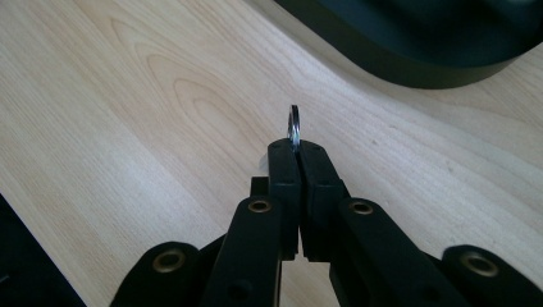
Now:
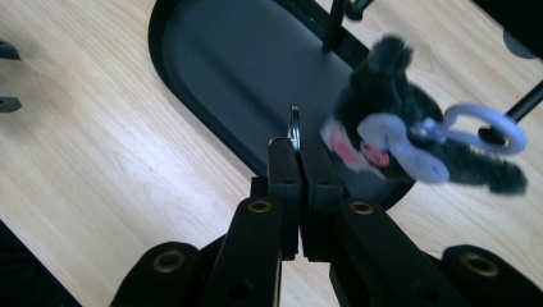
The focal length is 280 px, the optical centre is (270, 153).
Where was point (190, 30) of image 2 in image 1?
out of view
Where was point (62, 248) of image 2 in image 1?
[17, 150]
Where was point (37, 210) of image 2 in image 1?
out of view
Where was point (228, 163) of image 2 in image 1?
[271, 23]
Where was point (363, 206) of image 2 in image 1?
on the gripper
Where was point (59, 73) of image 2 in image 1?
out of view
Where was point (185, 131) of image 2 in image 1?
out of view
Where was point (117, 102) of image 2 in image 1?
out of view
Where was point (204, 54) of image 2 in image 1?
out of view
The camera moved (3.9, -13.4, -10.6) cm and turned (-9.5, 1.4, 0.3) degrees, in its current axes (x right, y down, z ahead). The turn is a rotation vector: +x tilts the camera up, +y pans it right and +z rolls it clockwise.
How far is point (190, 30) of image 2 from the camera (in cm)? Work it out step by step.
Match in image 1: out of view, so can't triangulate
Depth ≈ 29.3 cm
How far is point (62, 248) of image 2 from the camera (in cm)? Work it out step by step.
Match in image 1: (17, 150)
Lens distortion: small
Corrected for the turn = (17, 150) rotated by (9.5, -1.4, -0.3) degrees = (0, 104)
Parallax in y = 104 − 248 = -144 px
Pixels from centre = 104 − 153 = -49 px
Depth = (focal length × move down − pixels from centre × move ahead) ÷ parallax = (280 × (-13.4) − (-49) × (-10.6)) ÷ (-144) = (-3752 − 519.4) ÷ (-144) = -4271.4 ÷ (-144) = 29.7 cm
